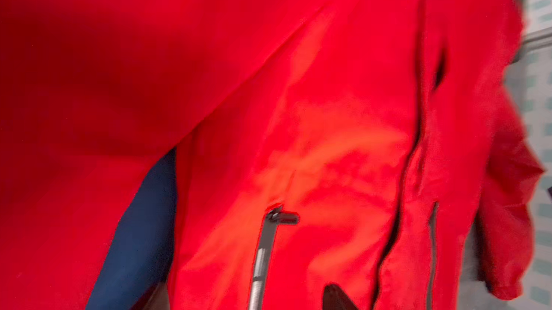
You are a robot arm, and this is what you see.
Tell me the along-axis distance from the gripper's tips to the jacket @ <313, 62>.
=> 12.6 centimeters
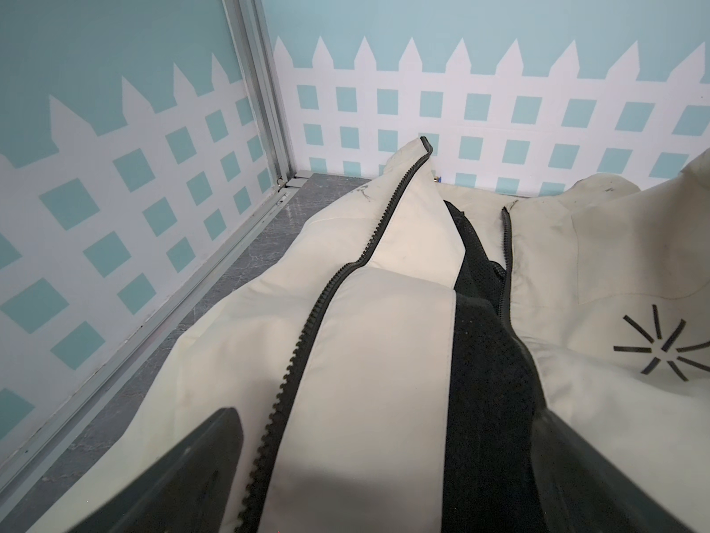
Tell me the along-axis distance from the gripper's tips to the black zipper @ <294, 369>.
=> 2.2 centimeters
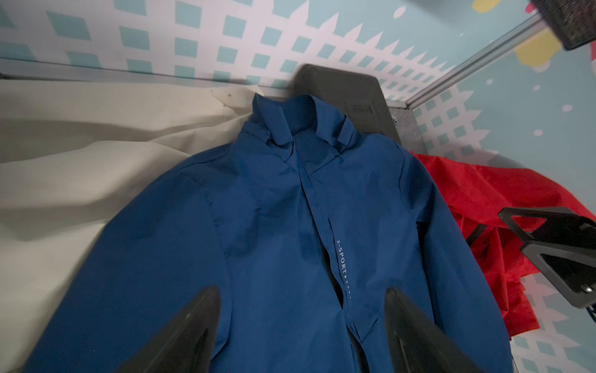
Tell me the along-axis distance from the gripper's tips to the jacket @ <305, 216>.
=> 18.9 centimeters
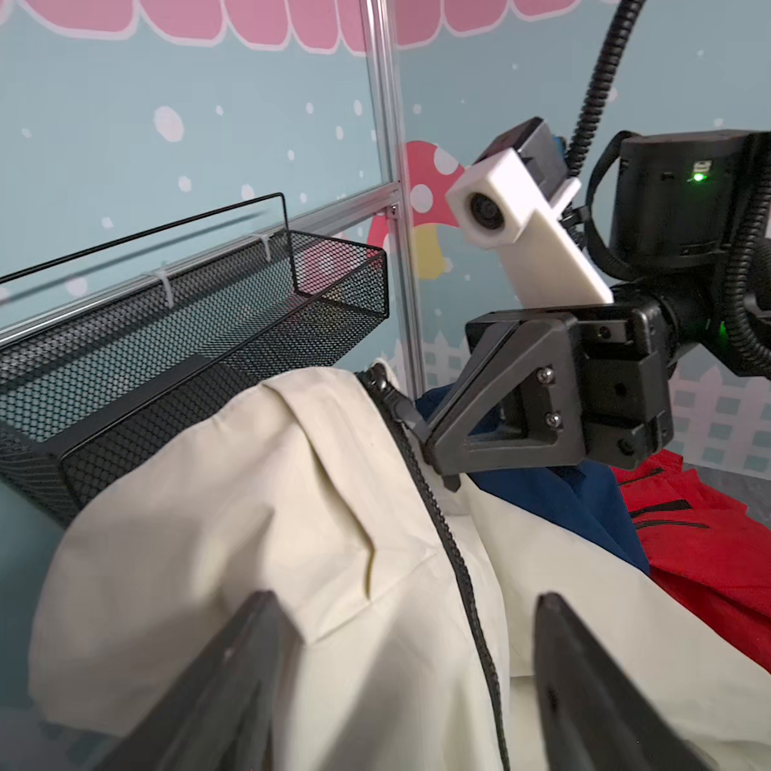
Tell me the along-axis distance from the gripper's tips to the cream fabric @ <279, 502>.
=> 3.0 centimeters
